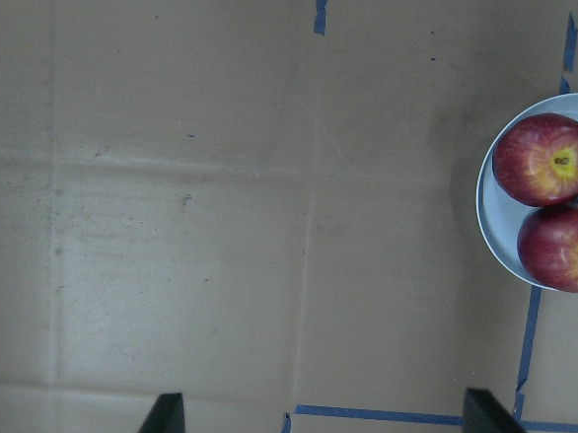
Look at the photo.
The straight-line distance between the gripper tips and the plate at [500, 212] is 34.3 centimeters.
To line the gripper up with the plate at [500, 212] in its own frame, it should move 18.8 centimeters to the right and 5.3 centimeters up.
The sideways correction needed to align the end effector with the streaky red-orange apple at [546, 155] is 19.4 centimeters to the right.
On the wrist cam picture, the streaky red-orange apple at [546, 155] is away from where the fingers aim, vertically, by 10.2 centimeters up.
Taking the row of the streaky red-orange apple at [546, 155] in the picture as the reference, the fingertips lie below it.
